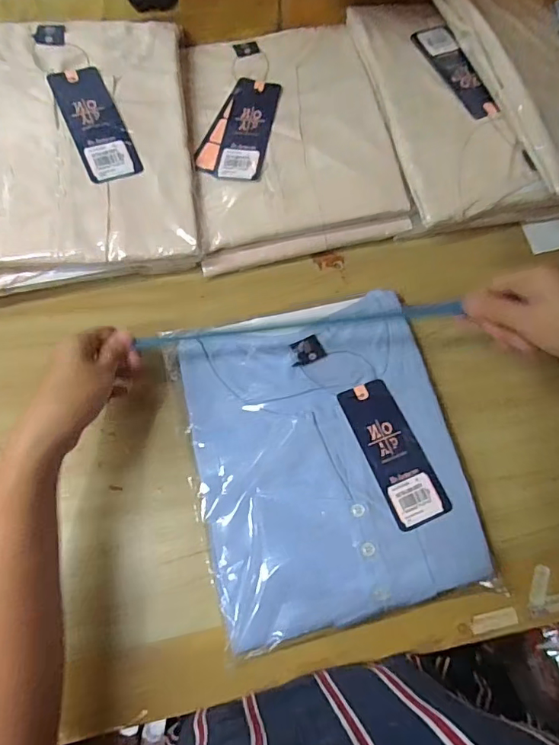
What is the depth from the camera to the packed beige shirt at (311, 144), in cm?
48.9
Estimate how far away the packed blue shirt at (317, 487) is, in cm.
40.8
